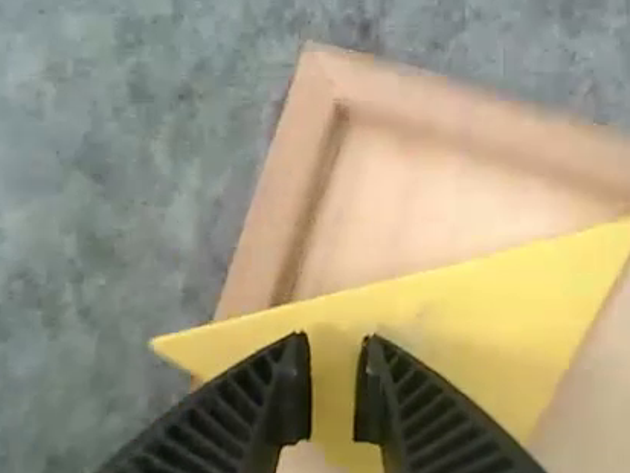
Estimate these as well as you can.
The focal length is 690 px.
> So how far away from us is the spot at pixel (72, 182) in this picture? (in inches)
~5.9 inches.
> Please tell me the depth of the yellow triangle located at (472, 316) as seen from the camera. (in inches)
~5.3 inches.
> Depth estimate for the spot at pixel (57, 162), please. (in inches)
~6.0 inches.
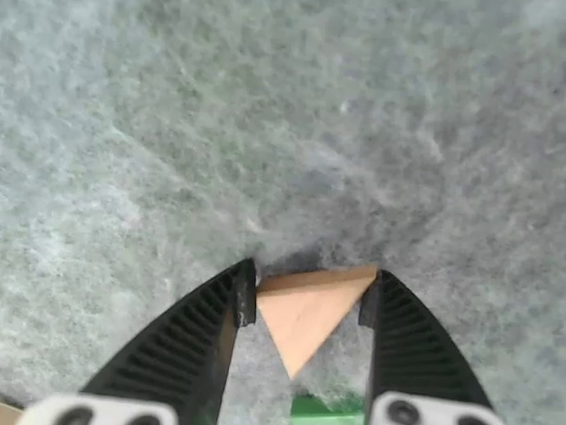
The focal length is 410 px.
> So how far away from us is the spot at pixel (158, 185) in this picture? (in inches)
~4.6 inches.
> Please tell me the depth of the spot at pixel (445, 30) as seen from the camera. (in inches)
~3.7 inches.
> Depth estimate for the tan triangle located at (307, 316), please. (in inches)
~4.7 inches.
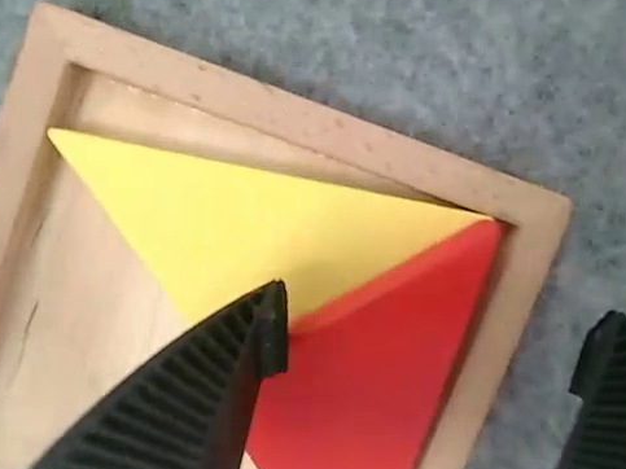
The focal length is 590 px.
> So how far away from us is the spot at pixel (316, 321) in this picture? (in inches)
~5.3 inches.
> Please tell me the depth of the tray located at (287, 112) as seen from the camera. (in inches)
~5.0 inches.
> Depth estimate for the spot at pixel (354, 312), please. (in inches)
~5.2 inches.
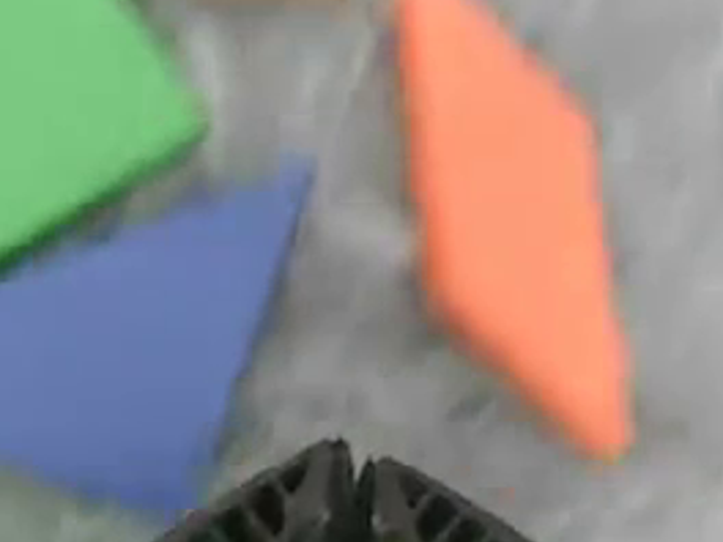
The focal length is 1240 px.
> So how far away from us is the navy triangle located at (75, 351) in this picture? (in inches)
~5.8 inches.
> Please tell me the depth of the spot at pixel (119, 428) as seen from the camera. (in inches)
~5.8 inches.
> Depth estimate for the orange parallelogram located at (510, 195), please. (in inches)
~6.8 inches.
